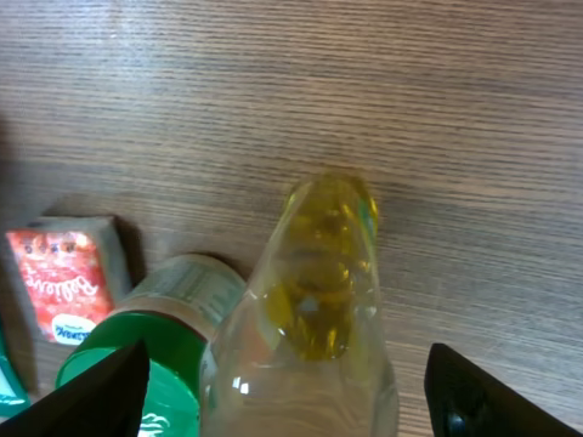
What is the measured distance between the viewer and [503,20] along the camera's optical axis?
162 millimetres

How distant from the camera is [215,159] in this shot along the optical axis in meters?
0.202

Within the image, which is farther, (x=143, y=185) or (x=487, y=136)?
(x=143, y=185)

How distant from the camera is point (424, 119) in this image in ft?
0.591

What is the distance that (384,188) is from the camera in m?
0.193

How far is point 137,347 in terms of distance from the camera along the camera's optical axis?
0.294ft

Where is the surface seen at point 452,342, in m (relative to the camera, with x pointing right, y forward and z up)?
(0.088, 0.216, -0.068)

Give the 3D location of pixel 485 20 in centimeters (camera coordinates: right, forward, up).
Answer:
(8.1, 16.3, 8.3)

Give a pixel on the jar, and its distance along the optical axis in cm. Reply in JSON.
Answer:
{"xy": [175, 345], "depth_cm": 15.3}

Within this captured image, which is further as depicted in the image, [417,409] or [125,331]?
[417,409]

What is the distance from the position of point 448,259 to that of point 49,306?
218 millimetres

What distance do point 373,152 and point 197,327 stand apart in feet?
0.371

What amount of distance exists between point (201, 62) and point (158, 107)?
0.032 meters

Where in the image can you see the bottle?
(321, 304)

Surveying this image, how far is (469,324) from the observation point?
211 millimetres

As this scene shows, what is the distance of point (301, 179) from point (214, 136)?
49 mm

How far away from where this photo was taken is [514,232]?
19.1cm

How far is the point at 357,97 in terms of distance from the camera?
18.1 centimetres

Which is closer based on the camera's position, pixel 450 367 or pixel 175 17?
pixel 450 367
